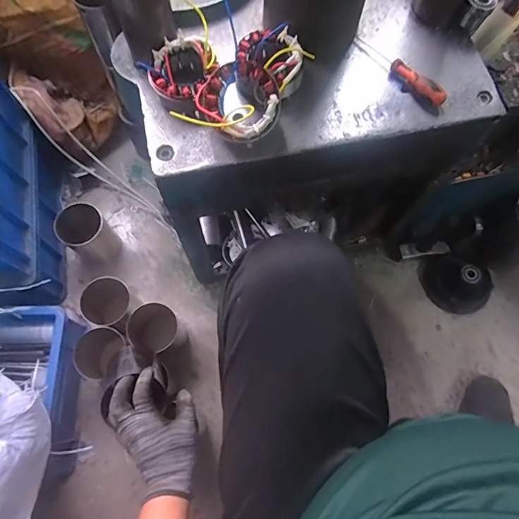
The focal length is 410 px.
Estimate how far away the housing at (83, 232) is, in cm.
86.4
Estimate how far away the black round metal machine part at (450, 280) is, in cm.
88.1
